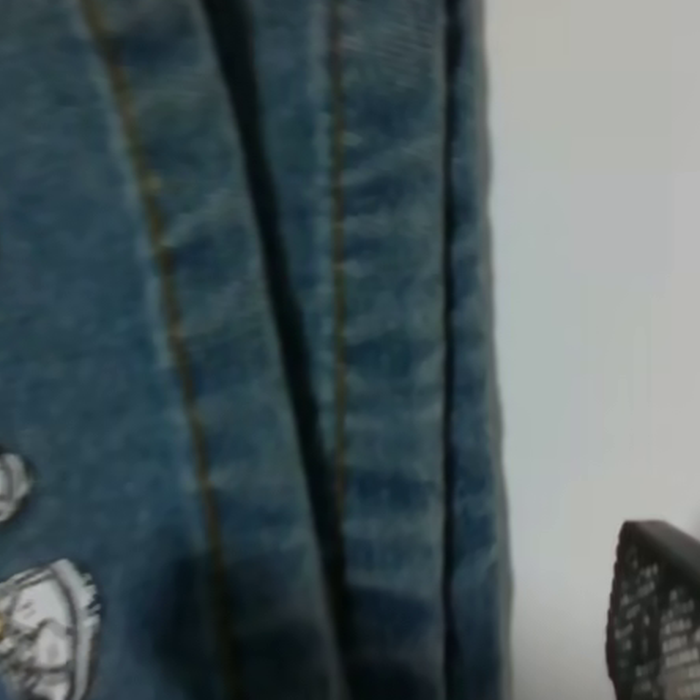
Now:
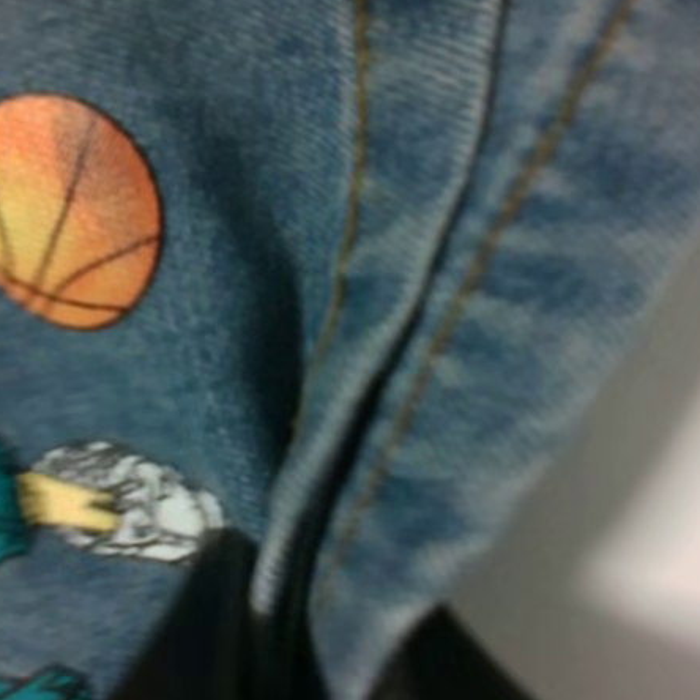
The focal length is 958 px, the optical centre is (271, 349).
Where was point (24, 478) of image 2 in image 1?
out of view
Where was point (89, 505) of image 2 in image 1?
out of view
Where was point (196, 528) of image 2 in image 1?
[0, 487]
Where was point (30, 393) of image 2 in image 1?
out of view
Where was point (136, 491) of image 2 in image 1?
out of view
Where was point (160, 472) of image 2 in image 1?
out of view
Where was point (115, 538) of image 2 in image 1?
out of view
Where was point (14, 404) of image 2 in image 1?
out of view
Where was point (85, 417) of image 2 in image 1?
out of view
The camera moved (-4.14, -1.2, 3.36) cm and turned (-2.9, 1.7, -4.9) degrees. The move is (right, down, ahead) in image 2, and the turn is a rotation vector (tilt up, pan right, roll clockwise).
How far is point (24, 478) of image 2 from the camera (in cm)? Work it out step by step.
In image 1: out of view, so can't triangulate
Depth by eye: about 12.8 cm
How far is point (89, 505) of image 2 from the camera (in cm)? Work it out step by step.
In image 1: out of view, so can't triangulate
Depth by eye: about 12.6 cm
